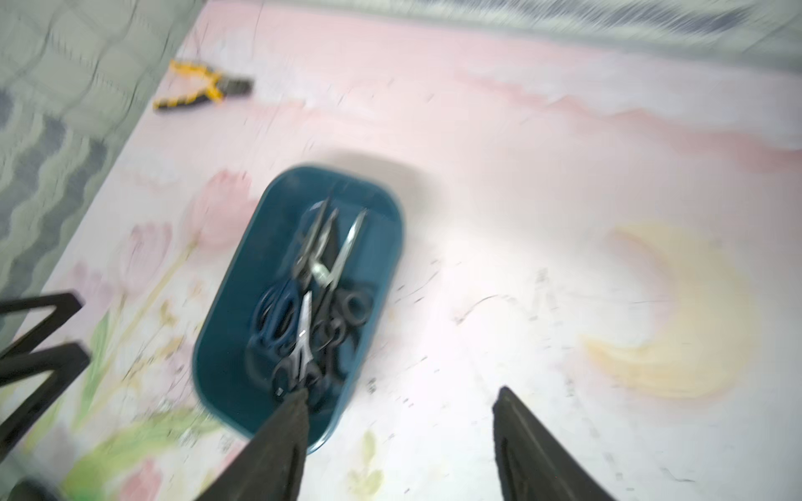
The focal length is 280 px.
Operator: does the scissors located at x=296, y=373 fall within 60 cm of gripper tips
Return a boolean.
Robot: true
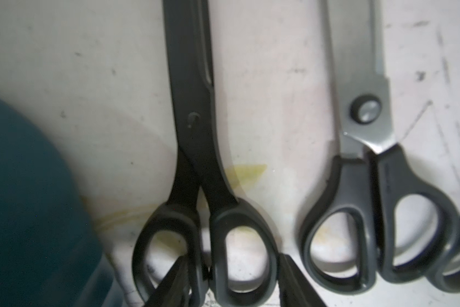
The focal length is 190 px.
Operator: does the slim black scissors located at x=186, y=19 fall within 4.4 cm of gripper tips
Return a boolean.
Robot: false
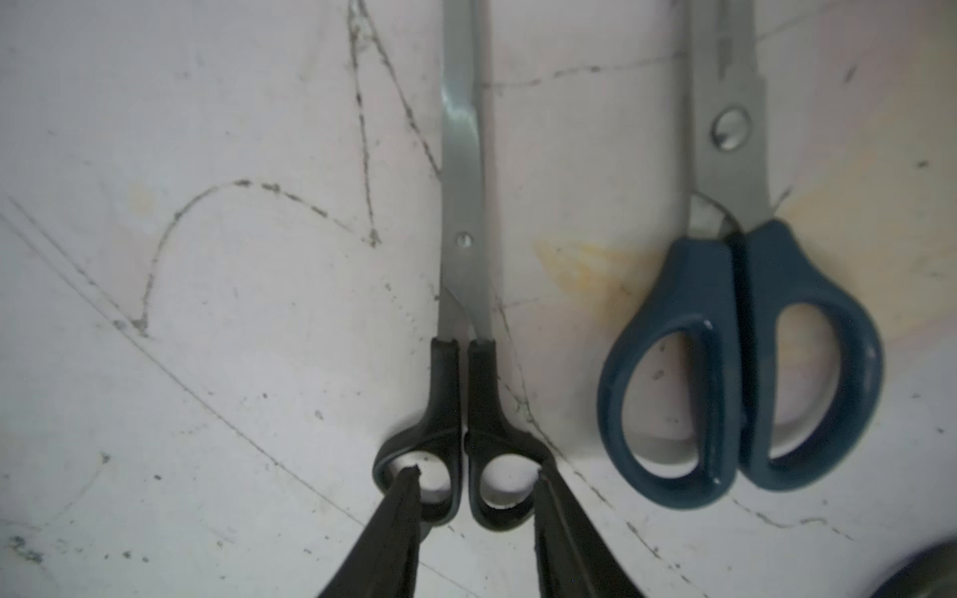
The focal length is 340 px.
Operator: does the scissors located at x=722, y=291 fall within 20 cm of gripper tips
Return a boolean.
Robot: true
